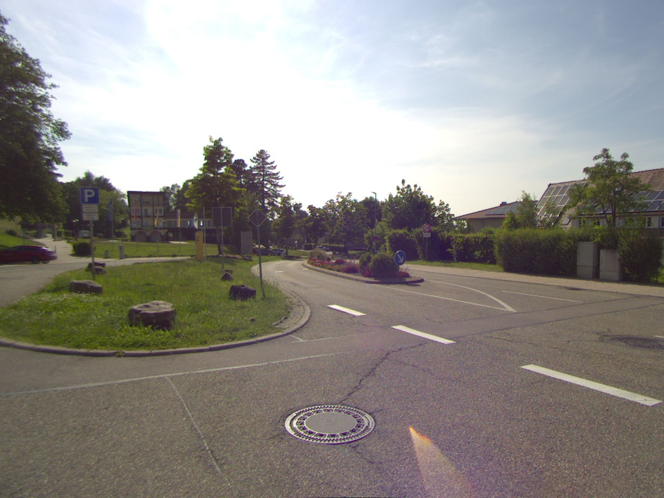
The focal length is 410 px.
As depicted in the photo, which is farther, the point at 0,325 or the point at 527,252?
the point at 527,252

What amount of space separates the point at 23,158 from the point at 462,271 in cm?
3793

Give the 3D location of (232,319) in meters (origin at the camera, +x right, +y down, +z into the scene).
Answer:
(-1.81, 1.24, 7.60)

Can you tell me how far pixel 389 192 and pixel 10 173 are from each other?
1399 inches

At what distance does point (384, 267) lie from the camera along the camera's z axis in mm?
17315

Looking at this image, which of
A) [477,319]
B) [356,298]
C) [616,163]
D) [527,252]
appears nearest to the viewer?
[477,319]

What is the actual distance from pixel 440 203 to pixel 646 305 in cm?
3651

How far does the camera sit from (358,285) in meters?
14.8

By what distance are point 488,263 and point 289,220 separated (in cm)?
3884

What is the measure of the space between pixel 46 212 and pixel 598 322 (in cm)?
4696

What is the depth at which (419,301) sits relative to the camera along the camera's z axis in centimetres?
1062

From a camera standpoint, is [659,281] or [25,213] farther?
[25,213]

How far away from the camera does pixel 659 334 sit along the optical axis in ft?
22.0

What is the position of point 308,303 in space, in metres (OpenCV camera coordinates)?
(-0.58, 1.34, 10.58)

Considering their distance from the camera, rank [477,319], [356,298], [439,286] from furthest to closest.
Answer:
[439,286] → [356,298] → [477,319]

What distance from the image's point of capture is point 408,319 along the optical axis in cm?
814

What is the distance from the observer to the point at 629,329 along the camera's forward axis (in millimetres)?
7074

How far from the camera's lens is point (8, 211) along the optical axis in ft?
139

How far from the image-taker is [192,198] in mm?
37180

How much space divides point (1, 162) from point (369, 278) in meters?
37.4

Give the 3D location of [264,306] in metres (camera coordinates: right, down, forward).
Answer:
(-1.48, 1.22, 9.11)

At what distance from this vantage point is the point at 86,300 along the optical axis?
8.50 m

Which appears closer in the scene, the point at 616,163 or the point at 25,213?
the point at 616,163
